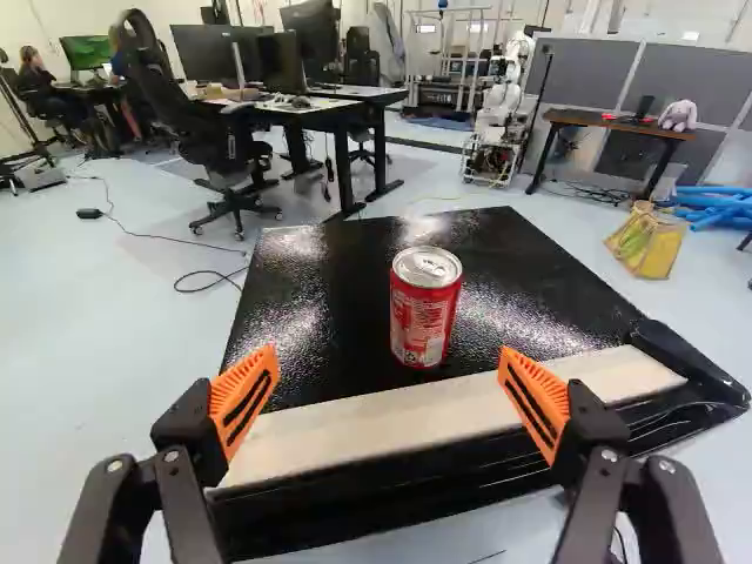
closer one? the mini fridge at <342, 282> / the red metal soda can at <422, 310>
The red metal soda can

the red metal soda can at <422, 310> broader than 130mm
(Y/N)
N

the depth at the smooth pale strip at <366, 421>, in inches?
9.2in

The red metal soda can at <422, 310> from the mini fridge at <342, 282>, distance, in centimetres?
18.3cm

